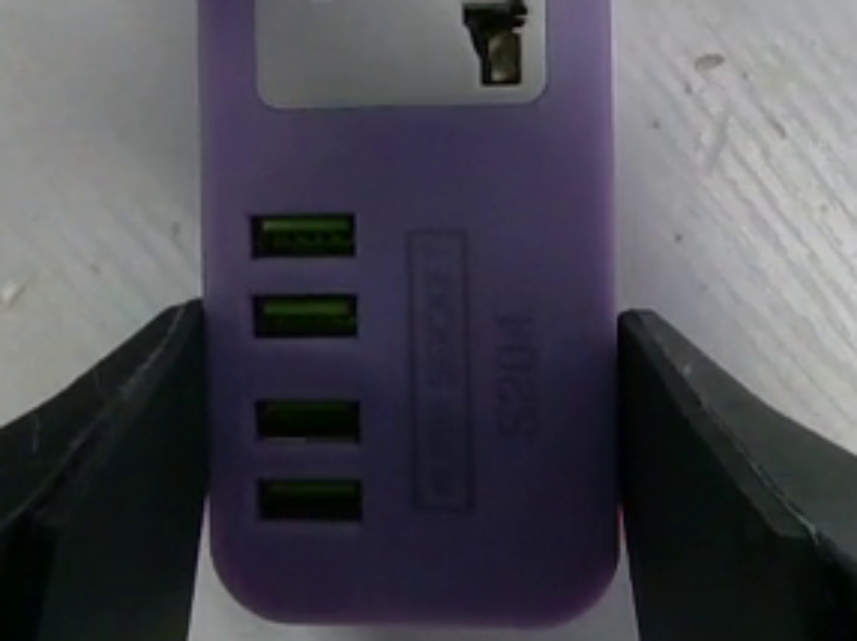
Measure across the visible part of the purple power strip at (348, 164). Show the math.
True size ≈ 4.7 cm
Edges: (205, 167), (610, 159)
Size in pixels = √((610 - 205)² + (167 - 159)²) = 405 px
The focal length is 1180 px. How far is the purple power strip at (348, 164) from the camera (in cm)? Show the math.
Depth = focal length · true size / size in pixels = 1180 · 4.7 / 405 = 13.7 cm
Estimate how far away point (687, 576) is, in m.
0.11
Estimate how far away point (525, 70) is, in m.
0.14
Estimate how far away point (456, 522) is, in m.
0.14
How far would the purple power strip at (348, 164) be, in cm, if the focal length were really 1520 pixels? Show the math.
Depth = focal length · true size / size in pixels = 1520 · 4.7 / 405 = 17.6 cm
